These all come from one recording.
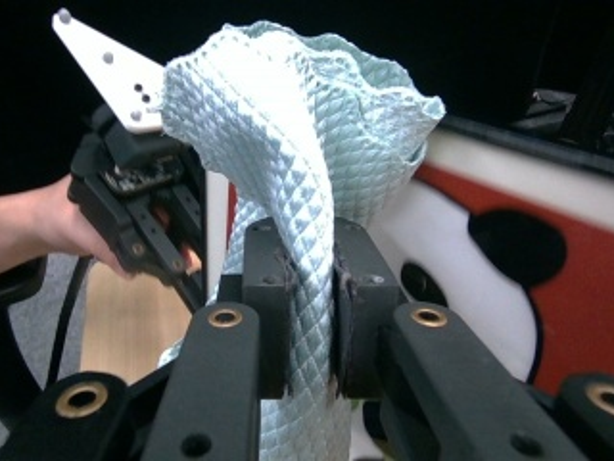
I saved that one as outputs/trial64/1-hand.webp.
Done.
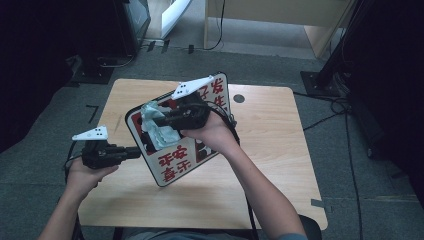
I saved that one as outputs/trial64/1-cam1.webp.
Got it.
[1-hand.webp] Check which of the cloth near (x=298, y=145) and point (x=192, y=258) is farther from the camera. point (x=192, y=258)
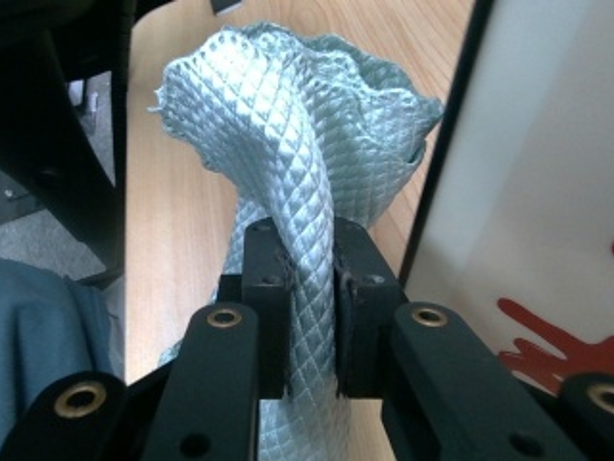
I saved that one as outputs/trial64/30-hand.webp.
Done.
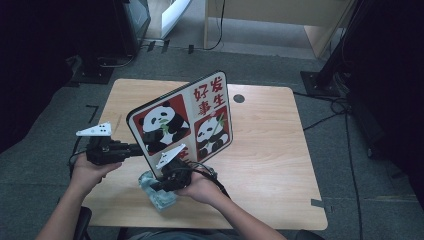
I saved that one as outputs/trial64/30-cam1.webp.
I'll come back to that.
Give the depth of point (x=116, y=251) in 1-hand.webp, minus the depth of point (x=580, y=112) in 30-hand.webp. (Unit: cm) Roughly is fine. 15
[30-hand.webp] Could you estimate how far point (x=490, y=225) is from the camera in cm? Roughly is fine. 9
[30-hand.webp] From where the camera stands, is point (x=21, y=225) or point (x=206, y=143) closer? point (x=206, y=143)
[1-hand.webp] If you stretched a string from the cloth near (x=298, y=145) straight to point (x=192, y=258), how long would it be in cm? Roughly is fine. 19
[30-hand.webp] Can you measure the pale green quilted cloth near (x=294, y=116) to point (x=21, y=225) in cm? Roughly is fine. 130
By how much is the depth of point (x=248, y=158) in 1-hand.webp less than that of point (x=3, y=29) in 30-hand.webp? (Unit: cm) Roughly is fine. 10
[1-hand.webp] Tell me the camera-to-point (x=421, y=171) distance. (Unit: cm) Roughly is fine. 9
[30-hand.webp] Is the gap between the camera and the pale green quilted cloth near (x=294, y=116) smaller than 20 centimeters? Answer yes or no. Yes.
